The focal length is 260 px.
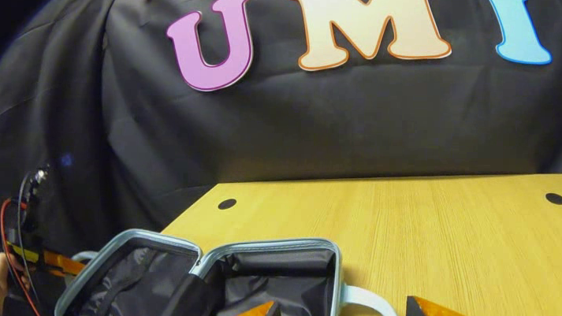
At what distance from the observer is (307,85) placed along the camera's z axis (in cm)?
60.3

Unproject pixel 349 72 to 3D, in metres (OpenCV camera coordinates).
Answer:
(0.151, -0.236, 0.560)

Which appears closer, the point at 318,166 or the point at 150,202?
the point at 318,166

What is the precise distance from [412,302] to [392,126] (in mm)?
533

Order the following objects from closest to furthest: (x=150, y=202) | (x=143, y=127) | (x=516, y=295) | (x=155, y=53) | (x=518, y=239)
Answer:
(x=516, y=295) < (x=518, y=239) < (x=155, y=53) < (x=143, y=127) < (x=150, y=202)

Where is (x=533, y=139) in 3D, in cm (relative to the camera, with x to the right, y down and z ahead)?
(65.7, -10.0, 42.5)

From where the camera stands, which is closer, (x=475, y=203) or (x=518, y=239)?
(x=518, y=239)

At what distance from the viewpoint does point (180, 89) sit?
0.703 m

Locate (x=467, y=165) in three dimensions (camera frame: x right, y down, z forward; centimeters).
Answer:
(47.8, 0.6, 52.9)

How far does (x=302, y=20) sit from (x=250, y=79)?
0.707 feet

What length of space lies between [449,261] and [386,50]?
20.85 inches

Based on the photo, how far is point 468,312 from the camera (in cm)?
20.7

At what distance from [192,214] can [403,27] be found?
2.590 ft

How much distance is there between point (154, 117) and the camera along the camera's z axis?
76.4cm

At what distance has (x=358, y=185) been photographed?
64.0cm

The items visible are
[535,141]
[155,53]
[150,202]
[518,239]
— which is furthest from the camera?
[150,202]

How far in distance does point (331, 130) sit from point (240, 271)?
0.428m

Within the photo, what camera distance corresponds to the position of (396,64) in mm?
517

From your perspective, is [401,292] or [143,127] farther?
[143,127]

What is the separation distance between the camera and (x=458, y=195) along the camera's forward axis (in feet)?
1.584

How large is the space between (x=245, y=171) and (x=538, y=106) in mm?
868

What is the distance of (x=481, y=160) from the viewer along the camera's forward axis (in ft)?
1.664

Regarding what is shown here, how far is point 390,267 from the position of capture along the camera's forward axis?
1.128 ft
